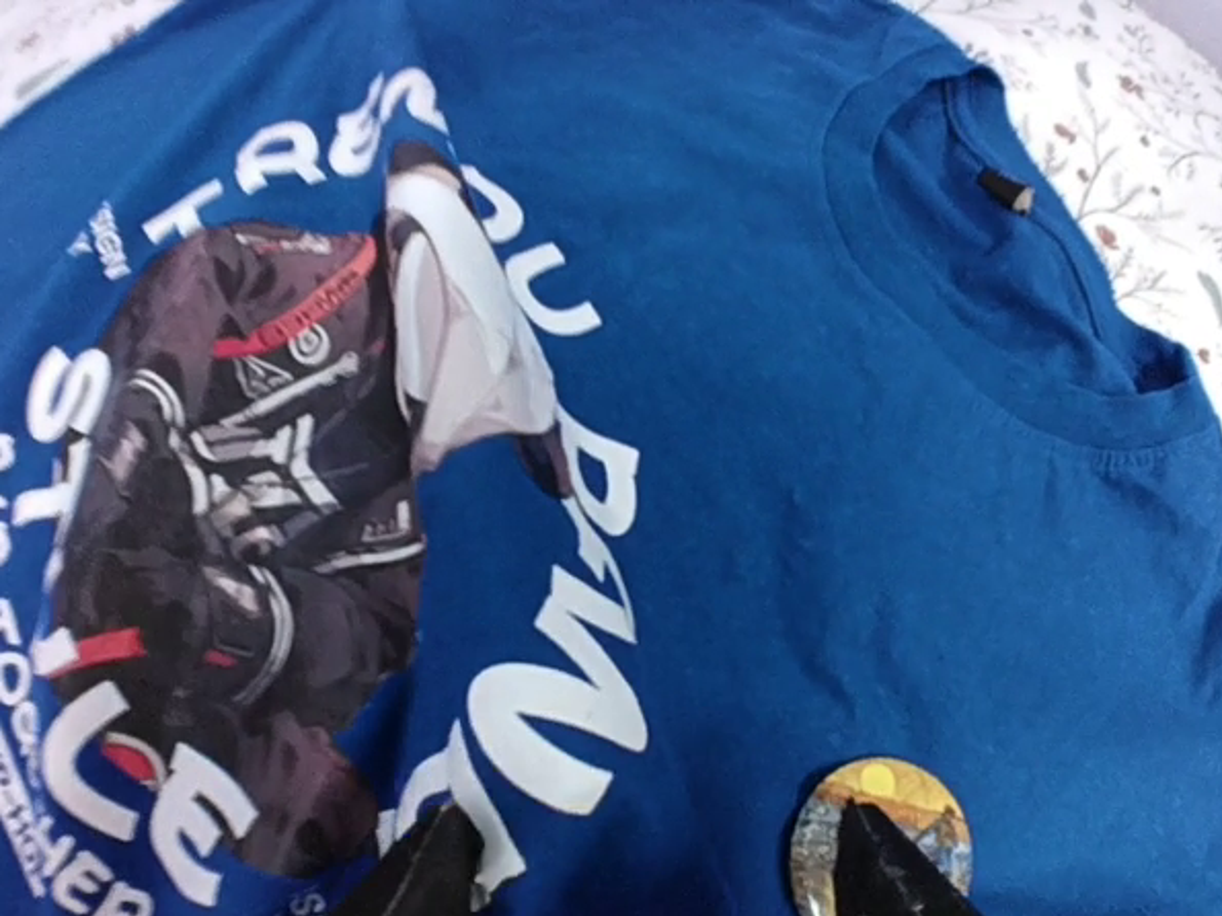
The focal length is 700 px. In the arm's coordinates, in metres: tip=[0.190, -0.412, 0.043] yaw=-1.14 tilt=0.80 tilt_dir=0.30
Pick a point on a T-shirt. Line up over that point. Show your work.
T-shirt: at (851, 483)
Going straight down, the gripper lands at: (633, 814)
Error right in the picture ≈ 0.051 m
Error up in the picture ≈ 0.070 m
Picture right, in the arm's axes = (cos(yaw), sin(yaw)) = (cos(-1.14), sin(-1.14)) = (0.418, -0.909)
Picture up, in the arm's axes = (-sin(yaw), cos(yaw)) = (0.909, 0.418)
Move = error right · picture right + error up · picture up = 0.051 · (0.418, -0.909) + 0.070 · (0.909, 0.418) = (0.085, -0.017) m
Goal = tip + move = (0.190, -0.412) + (0.085, -0.017) = (0.275, -0.429) m
Distance to move = √(0.085² + (-0.017)²) = 0.087 m
Lined up before moving (within 0.02 m)? 0.087 ≥ 0.02, so no
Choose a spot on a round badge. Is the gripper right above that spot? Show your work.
Round badge: at (900, 789)
Going straight down, the gripper lands at: (633, 814)
Error right in the picture ≈ 0.055 m
Error up in the picture ≈ 0.001 m
Picture right, in the arm's axes = (cos(yaw), sin(yaw)) = (cos(-1.14), sin(-1.14)) = (0.418, -0.909)
Picture up, in the arm's axes = (-sin(yaw), cos(yaw)) = (0.909, 0.418)
Move = error right · picture right + error up · picture up = 0.055 · (0.418, -0.909) + 0.001 · (0.909, 0.418) = (0.024, -0.050) m
Goal = tip + move = (0.190, -0.412) + (0.024, -0.050) = (0.214, -0.462) m
Distance to move = √(0.024² + (-0.050)²) = 0.055 m
Lined up (within 0.02 m)? 0.055 ≥ 0.02, so no
